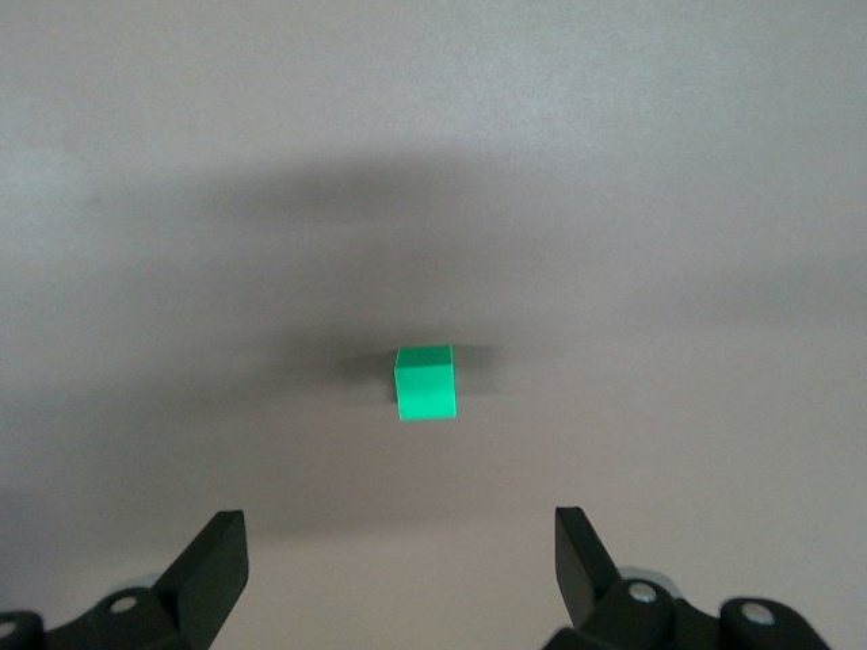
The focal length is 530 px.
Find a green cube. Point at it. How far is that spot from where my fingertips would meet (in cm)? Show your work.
Where the fingertips would meet: at (402, 517), depth ≈ 16.4 cm
Green cube: at (423, 369), depth ≈ 31.9 cm
Forward = object depth − fingertip depth = 31.9 − 16.4 = 15.5 cm
Right of the fingertips ≈ 0.3 cm
Down from the fingertips ≈ -3.4 cm
Total distance = √(forward² + right² + down²) = √(15.5² + 0.3² + (-3.4)²) = 15.9 cm
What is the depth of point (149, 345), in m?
0.35
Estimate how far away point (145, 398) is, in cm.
36.4
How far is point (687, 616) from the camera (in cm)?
10.1
